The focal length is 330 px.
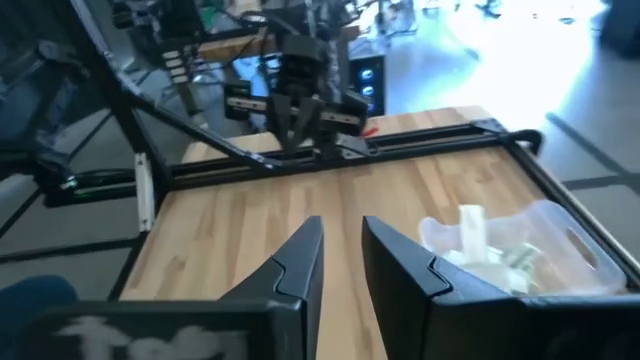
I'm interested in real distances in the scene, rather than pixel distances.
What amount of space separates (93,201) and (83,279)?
1249 millimetres

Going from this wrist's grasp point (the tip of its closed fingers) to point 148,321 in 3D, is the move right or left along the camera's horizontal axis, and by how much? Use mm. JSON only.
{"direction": "left", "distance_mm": 28}

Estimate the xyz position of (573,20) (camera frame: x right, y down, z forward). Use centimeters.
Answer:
(270.8, -167.2, 343.5)

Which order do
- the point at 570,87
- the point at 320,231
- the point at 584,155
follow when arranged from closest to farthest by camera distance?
the point at 320,231
the point at 584,155
the point at 570,87

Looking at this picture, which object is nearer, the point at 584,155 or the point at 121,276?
the point at 121,276

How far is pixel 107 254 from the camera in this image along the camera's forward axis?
1.757m

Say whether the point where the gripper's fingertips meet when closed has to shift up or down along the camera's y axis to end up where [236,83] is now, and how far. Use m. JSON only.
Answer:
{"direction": "up", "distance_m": 0.134}

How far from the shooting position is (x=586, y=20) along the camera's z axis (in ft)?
10.937

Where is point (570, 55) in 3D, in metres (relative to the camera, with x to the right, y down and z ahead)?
(2.226, -1.082, 2.856)

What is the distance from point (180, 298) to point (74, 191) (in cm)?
43.1

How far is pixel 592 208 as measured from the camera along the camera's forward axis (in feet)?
5.197

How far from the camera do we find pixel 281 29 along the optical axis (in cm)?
41.7

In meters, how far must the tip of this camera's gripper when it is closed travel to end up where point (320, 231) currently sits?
0.019

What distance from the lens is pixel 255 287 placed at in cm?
6.2

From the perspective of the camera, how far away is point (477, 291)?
0.199 feet

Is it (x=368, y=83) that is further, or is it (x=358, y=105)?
(x=368, y=83)

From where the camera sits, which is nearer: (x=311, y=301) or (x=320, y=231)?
(x=311, y=301)

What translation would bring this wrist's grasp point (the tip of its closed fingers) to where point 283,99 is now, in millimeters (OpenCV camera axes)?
(-53, -113, 285)

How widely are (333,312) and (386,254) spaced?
0.407m

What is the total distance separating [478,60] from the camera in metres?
3.051

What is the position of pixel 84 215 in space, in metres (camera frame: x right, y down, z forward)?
(-1.480, 0.237, 2.045)

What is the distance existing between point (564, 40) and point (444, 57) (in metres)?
1.132

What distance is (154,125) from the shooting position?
65.0 cm

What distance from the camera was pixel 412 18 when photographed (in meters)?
3.914

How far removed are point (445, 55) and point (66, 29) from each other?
3.362 metres

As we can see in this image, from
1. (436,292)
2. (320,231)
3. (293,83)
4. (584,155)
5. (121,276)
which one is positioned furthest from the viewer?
(584,155)

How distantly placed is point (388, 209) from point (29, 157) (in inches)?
27.96
